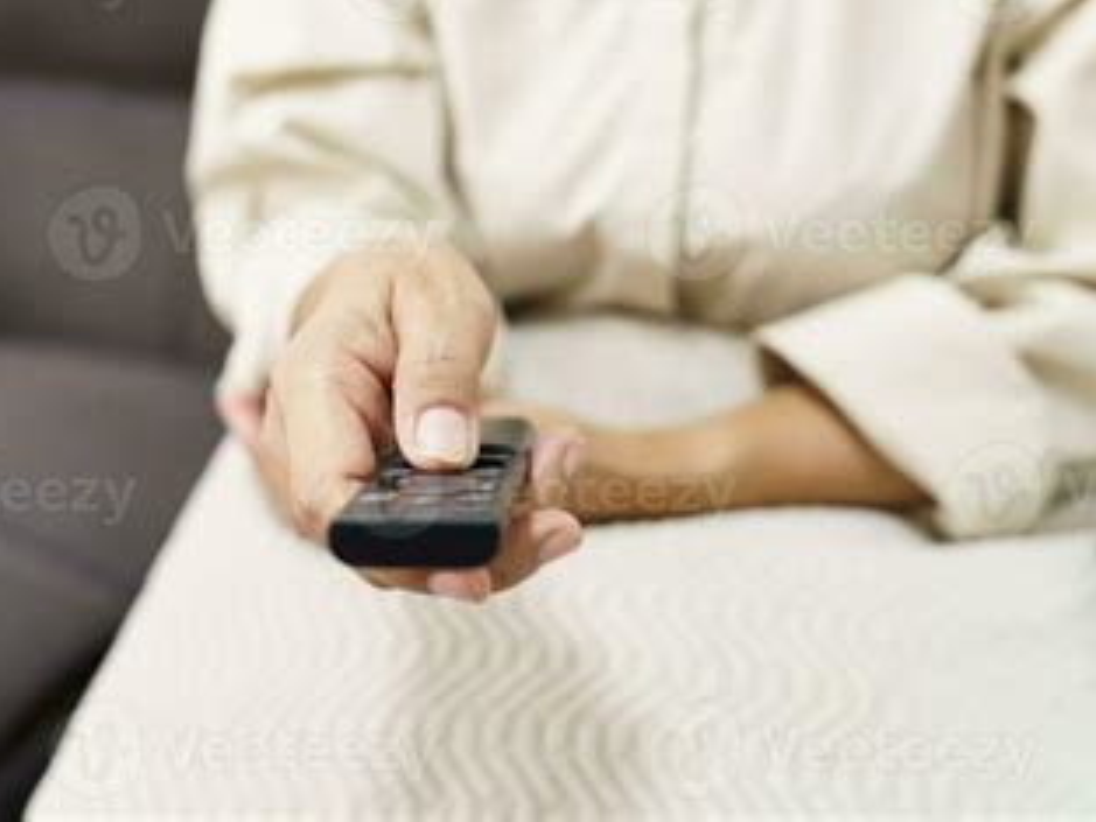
Q: Could you tell me whether the black remote control would fit into a gap 3 in wide?
A: yes
